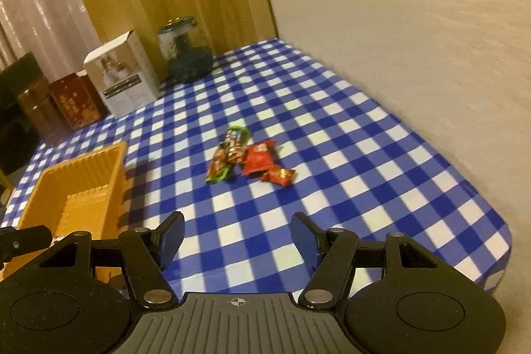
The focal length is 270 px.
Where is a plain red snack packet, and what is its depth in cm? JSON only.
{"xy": [259, 153], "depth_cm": 38.3}
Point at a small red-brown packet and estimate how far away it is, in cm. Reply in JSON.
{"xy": [282, 176], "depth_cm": 35.5}
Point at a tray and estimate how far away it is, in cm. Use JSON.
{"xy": [78, 193], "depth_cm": 48.8}
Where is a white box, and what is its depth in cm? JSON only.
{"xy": [119, 69], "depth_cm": 62.2}
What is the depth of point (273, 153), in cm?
41.6
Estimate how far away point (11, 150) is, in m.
0.85
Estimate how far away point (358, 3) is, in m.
0.36
